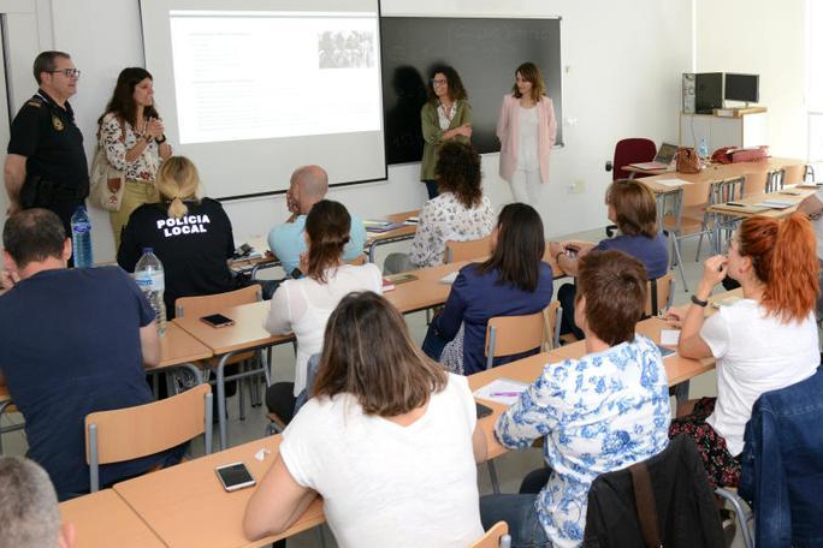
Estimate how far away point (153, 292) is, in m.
4.242
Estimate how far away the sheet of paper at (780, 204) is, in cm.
742.2
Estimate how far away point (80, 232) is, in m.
5.934
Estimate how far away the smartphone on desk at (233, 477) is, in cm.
274.0
